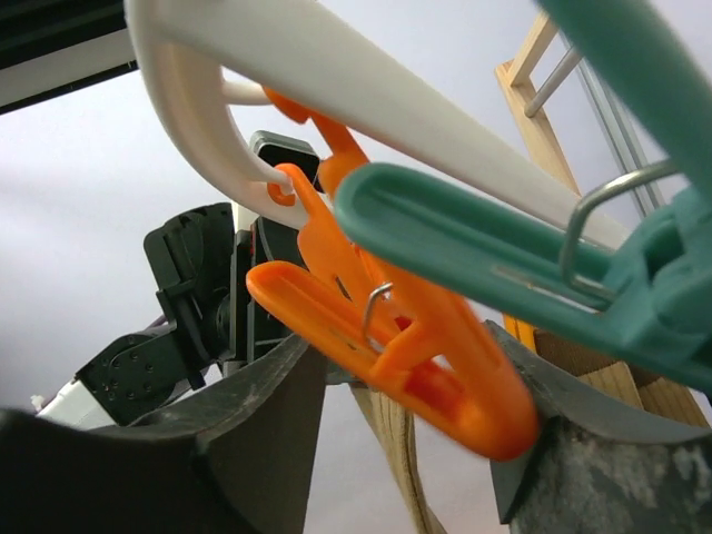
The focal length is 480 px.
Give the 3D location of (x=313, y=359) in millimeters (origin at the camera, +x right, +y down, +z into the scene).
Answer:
(-12, 26, 136)

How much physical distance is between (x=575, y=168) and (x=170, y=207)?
618mm

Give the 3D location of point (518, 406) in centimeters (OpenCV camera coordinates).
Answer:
(3.0, 2.6, 8.6)

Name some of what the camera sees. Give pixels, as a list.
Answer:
- orange clip (373, 300)

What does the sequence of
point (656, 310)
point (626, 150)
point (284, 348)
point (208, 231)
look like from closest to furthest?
1. point (656, 310)
2. point (284, 348)
3. point (208, 231)
4. point (626, 150)

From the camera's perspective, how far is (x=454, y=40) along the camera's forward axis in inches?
28.84

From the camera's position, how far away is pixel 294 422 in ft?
0.373

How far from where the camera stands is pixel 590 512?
0.201 feet

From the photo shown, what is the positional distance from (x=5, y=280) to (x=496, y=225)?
829mm

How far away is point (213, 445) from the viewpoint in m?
0.069

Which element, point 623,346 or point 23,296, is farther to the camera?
point 23,296

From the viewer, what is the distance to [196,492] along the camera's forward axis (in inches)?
2.53

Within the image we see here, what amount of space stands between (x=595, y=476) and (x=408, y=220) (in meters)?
0.044

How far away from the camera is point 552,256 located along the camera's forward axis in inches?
3.24

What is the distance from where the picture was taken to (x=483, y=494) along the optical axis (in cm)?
69.5

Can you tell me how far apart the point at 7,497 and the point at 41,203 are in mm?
819

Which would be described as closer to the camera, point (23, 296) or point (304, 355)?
point (304, 355)

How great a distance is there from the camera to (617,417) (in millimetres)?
70
